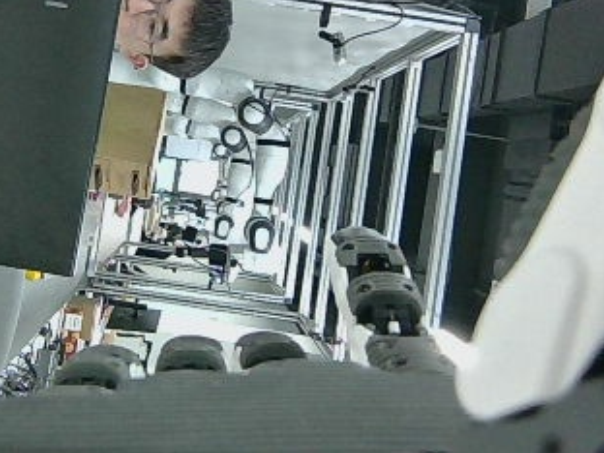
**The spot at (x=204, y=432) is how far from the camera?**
The range from the camera to the spot at (x=204, y=432) is 4.3 in.

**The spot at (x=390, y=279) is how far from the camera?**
The range from the camera to the spot at (x=390, y=279) is 9.7 in.

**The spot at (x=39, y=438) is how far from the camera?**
The range from the camera to the spot at (x=39, y=438) is 4.1 in.

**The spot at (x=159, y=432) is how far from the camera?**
The range from the camera to the spot at (x=159, y=432) is 4.2 in.

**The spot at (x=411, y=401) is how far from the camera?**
The range from the camera to the spot at (x=411, y=401) is 4.7 in.

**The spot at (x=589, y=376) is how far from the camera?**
The range from the camera to the spot at (x=589, y=376) is 4.2 in.

